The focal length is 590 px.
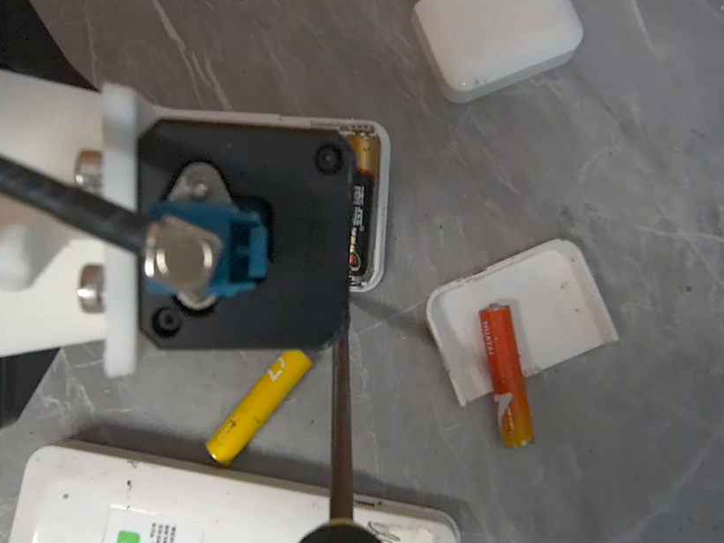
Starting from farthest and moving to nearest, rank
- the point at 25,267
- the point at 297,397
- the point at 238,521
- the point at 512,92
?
the point at 512,92 > the point at 297,397 > the point at 238,521 > the point at 25,267

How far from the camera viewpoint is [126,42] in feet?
0.733

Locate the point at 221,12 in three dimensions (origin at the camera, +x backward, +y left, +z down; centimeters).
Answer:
(-22.6, 5.4, -9.3)

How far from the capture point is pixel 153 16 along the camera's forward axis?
0.226m

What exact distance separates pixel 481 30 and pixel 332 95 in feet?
0.187

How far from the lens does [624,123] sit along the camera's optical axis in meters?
0.219

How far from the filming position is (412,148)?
0.217 metres

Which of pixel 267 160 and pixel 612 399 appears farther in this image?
pixel 612 399

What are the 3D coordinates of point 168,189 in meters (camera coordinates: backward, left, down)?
(-0.083, 0.028, -0.011)

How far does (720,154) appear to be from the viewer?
21.7cm

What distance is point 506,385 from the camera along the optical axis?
7.57 inches

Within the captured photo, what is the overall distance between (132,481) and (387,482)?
0.081 m

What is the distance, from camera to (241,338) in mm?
87

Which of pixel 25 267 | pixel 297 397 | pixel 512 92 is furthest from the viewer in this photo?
pixel 512 92

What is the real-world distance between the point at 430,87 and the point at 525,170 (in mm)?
45

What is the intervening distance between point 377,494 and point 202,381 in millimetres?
69

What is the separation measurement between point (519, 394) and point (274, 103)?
0.130 m

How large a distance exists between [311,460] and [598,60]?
17.0cm

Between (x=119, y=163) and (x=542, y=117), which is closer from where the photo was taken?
(x=119, y=163)

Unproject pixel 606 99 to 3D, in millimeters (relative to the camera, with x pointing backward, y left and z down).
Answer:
(-220, -89, -59)

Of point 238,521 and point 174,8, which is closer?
point 238,521

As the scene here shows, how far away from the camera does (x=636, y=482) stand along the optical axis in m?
0.197

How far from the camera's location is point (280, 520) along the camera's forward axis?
0.583 ft
